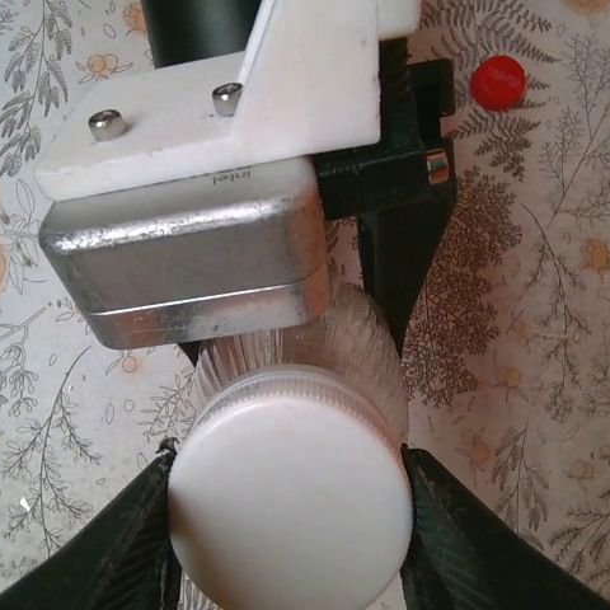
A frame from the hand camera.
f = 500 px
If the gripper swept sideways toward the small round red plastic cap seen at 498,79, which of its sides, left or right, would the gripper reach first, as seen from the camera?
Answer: Left.
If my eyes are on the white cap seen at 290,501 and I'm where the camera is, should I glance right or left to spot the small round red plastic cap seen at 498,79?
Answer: Right.
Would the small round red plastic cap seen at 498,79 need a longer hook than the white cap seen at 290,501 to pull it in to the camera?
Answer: Yes.
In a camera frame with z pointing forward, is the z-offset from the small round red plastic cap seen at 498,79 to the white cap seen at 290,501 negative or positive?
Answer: Negative.
